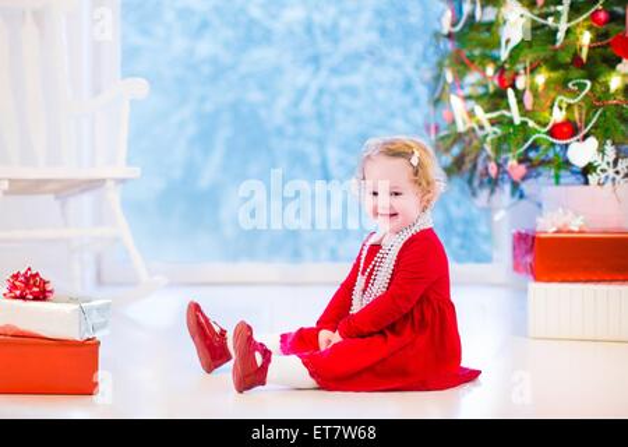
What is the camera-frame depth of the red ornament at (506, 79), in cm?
277.0
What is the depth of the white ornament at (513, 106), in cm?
269.3
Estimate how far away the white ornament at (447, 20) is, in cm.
316.4
